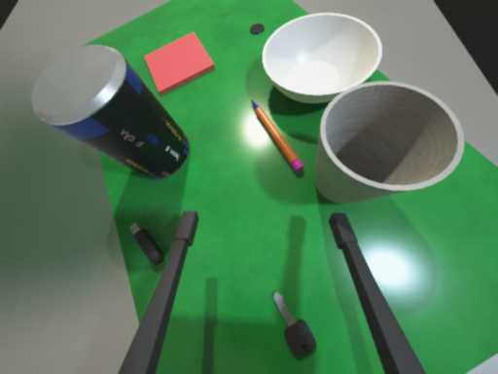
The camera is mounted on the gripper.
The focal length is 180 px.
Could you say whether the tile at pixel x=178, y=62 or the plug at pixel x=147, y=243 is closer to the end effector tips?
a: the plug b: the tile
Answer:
a
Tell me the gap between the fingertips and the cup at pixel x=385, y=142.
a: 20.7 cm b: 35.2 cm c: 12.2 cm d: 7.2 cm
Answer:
c
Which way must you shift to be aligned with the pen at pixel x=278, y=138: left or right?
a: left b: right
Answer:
b
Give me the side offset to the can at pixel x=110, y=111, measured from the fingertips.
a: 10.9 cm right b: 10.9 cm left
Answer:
b
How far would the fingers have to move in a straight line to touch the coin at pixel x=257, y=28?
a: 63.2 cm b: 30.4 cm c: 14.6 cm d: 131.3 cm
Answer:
b
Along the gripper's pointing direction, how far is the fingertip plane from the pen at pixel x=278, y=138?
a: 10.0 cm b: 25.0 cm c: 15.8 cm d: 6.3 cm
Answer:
a
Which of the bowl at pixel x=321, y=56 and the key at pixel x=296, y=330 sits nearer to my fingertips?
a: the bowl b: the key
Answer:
b
